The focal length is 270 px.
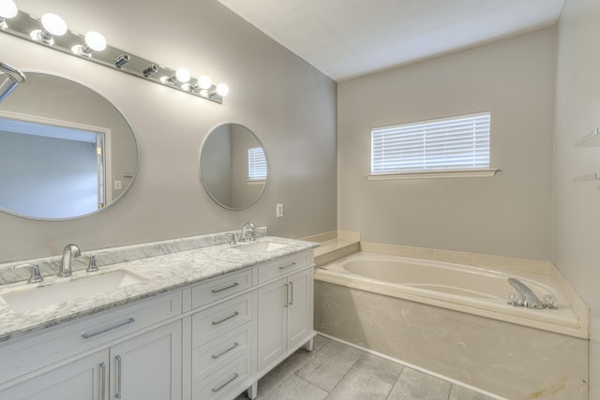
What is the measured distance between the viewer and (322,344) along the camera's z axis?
85.9 inches

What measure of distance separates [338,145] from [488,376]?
261 centimetres

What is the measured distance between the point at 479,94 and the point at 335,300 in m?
2.33

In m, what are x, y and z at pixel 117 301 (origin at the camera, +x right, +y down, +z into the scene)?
(-0.64, 0.35, 0.93)

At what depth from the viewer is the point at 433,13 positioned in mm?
2070

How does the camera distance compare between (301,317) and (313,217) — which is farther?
(313,217)

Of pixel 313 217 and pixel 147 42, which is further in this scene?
pixel 313 217

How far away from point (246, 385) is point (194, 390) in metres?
0.34

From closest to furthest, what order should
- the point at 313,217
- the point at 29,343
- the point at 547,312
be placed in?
1. the point at 29,343
2. the point at 547,312
3. the point at 313,217

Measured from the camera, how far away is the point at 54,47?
1240 millimetres

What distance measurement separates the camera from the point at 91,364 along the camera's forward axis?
916 millimetres

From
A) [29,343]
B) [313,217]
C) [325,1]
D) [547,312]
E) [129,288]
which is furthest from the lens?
[313,217]

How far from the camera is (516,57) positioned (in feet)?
7.75

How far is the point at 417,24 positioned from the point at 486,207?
1.74 metres

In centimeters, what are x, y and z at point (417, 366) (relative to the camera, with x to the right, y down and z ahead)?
(83, 118, 189)

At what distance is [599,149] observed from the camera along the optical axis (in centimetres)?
122

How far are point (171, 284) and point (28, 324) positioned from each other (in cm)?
42

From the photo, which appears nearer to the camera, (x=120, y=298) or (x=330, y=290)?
(x=120, y=298)

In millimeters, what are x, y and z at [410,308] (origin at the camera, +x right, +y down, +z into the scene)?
(794, 784, 1929)

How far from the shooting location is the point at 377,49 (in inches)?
102

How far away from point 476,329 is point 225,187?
1.95 metres

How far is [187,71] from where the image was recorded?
170 centimetres

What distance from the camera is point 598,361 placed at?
4.11 ft
